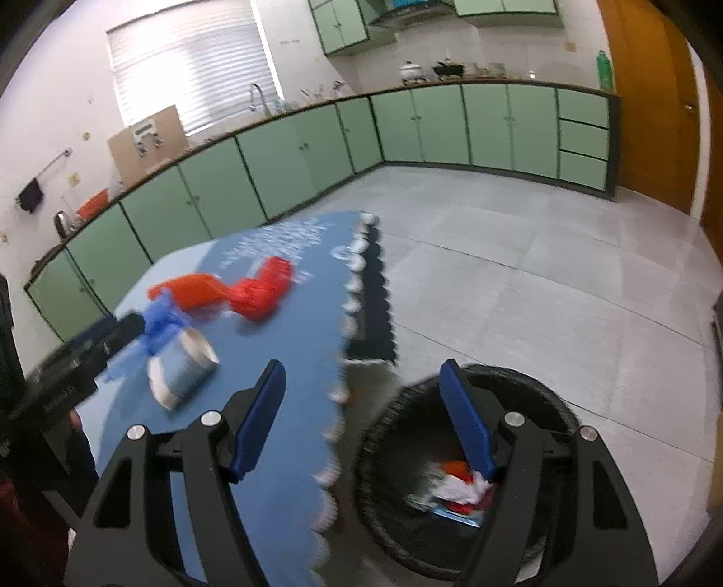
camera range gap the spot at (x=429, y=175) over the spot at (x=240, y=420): 1942 mm
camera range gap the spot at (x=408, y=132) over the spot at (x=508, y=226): 849 mm
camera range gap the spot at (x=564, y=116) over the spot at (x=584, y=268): 241 mm
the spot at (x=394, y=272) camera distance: 1157 mm
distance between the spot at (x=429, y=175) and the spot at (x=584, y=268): 1467 mm
